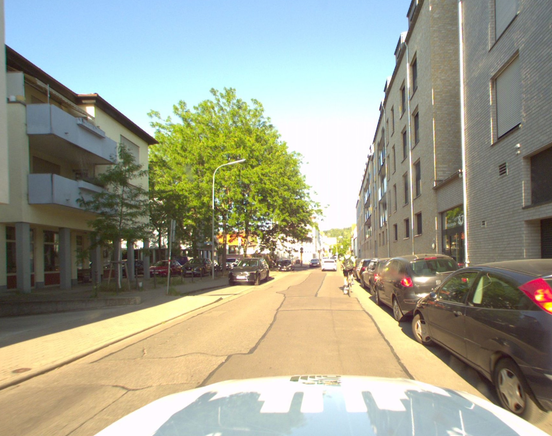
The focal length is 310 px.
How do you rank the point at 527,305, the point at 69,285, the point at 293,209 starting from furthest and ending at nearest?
the point at 293,209, the point at 69,285, the point at 527,305

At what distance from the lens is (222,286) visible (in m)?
19.3

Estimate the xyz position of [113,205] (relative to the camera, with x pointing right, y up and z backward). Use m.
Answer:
(-6.74, 0.41, -14.29)

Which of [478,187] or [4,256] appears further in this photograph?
[4,256]

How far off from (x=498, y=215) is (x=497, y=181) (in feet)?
3.29

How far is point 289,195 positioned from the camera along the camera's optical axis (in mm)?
27032

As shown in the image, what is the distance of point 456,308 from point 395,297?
11.5ft

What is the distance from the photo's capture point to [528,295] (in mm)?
2530

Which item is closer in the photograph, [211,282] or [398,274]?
[398,274]

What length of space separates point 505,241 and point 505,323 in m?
6.89

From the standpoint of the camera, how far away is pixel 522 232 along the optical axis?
746 centimetres

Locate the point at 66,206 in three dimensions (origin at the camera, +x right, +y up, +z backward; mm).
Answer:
(-8633, 359, -14353)

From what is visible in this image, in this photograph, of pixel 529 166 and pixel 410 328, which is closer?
pixel 410 328

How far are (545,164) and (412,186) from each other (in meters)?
11.0

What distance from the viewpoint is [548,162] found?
6.94 m

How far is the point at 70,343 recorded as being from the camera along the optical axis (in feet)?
20.9

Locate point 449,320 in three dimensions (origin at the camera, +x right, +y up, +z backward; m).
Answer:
(2.39, -1.38, -3.90)

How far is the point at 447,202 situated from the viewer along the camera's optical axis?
12.8m

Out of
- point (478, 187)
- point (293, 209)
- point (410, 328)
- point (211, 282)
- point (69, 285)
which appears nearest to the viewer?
point (410, 328)

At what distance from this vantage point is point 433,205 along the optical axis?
46.4 feet

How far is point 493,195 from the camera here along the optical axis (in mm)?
8915

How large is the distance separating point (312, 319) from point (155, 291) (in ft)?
34.2

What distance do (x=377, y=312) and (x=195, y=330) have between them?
485cm
